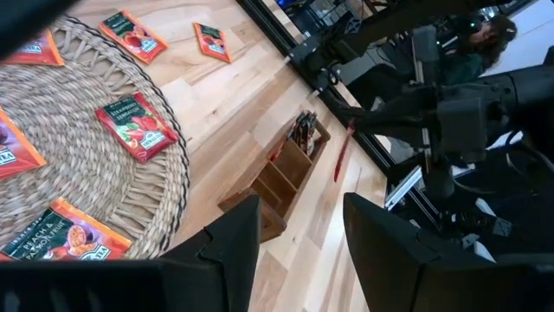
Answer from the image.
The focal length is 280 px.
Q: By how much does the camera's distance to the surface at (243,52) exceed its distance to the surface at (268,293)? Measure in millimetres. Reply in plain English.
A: Depth-wise, the surface at (243,52) exceeds the surface at (268,293) by 219 mm.
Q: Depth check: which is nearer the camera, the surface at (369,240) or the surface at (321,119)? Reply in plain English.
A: Between the surface at (369,240) and the surface at (321,119), the one that comes first in depth is the surface at (369,240).
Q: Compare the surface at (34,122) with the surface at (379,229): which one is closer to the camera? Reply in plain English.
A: Between the surface at (34,122) and the surface at (379,229), the lens is nearest to the surface at (379,229).
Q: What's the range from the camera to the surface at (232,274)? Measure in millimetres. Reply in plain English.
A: Looking through the camera, the surface at (232,274) is about 65 mm away.
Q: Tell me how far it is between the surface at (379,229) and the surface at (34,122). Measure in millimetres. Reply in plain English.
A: A string stretched from the surface at (379,229) to the surface at (34,122) would measure 323 mm.
